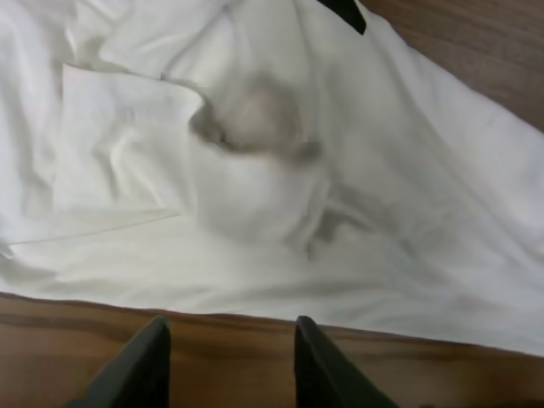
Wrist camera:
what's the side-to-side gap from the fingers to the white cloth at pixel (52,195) left 9.8 cm
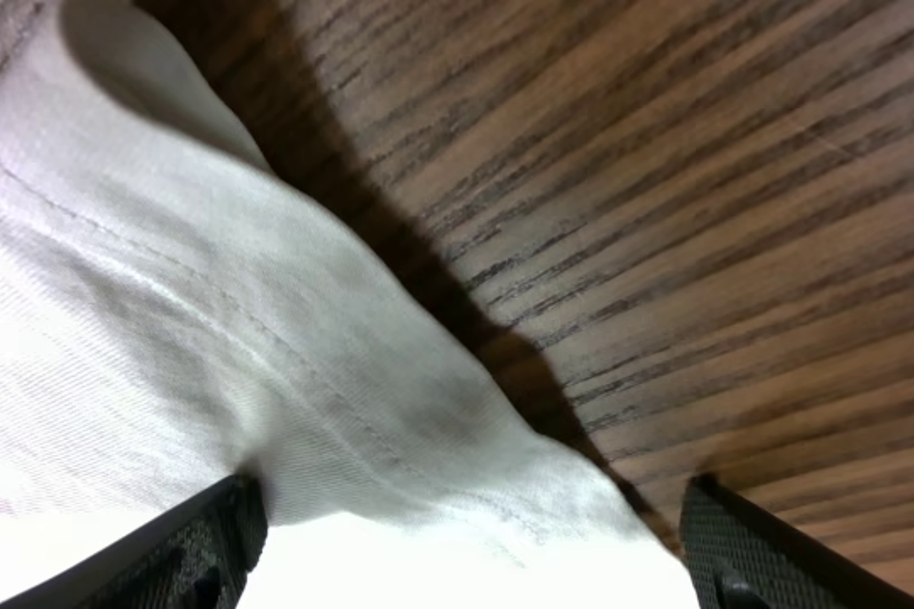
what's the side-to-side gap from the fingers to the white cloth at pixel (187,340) left 4.1 cm
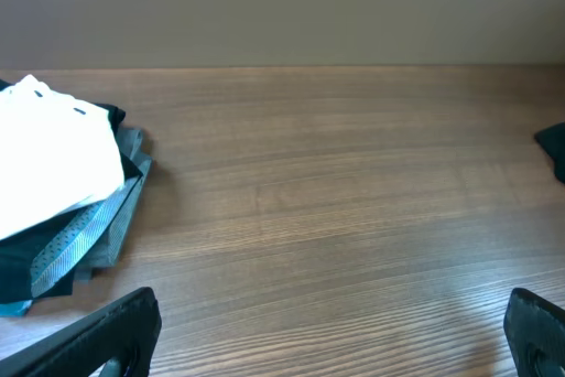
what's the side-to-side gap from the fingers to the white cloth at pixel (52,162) left 30.7 cm
